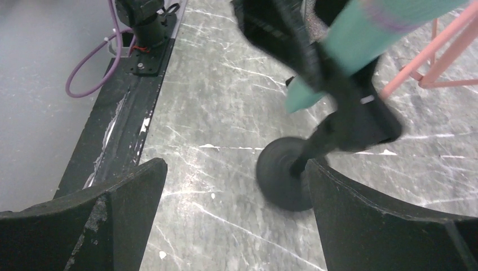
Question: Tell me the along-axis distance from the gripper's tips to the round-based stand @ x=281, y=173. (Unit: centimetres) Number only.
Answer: 10.8

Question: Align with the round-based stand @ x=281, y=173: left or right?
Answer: right

